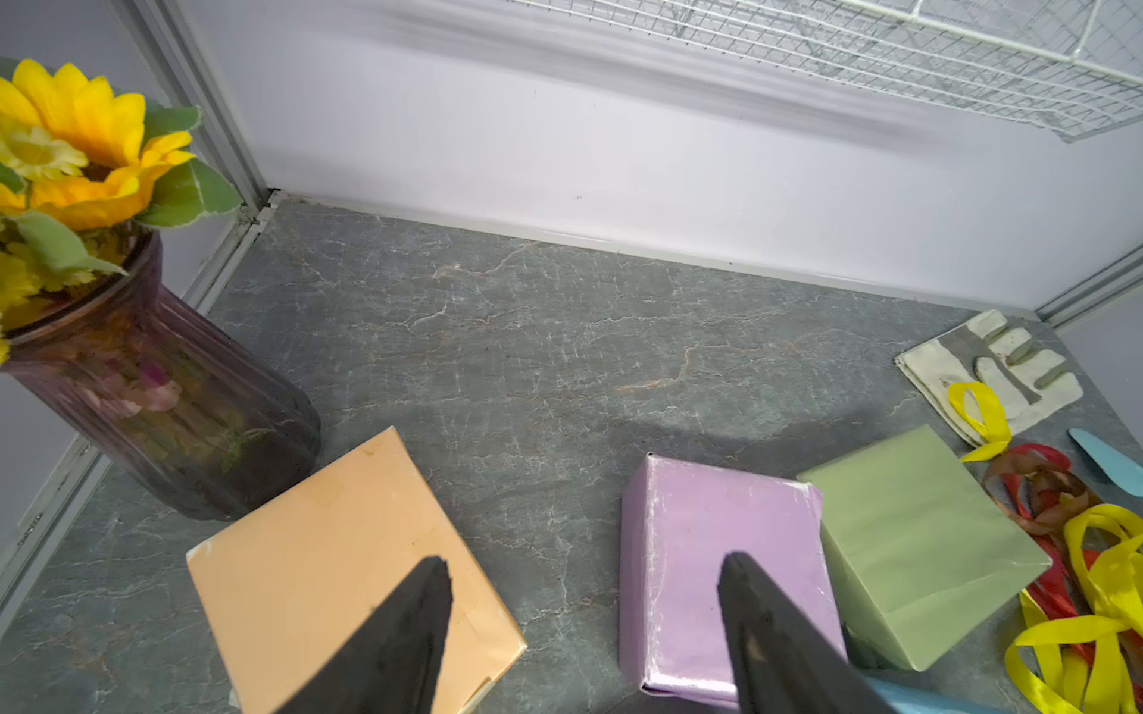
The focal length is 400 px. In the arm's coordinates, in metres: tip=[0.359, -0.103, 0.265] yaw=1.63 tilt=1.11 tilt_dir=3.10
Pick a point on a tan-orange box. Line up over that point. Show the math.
Tan-orange box: at (334, 569)
Spot straight below the gripper: (516, 633)
Error right in the image ≈ -0.113 m
Error up in the image ≈ 0.031 m
Image right, in the arm's axes = (cos(yaw), sin(yaw)) = (cos(1.63), sin(1.63)) = (-0.059, 0.998)
Image up, in the arm's axes = (-sin(yaw), cos(yaw)) = (-0.998, -0.059)
Move = error right · image right + error up · image up = -0.113 · (-0.059, 0.998) + 0.031 · (-0.998, -0.059) = (-0.024, -0.115) m
Goal = tip + move = (0.359, -0.103) + (-0.024, -0.115) = (0.335, -0.218) m
Length of the move = √((-0.024)² + (-0.115)²) = 0.117 m
Lined up before moving (within 0.02 m)? 0.117 ≥ 0.02, so no
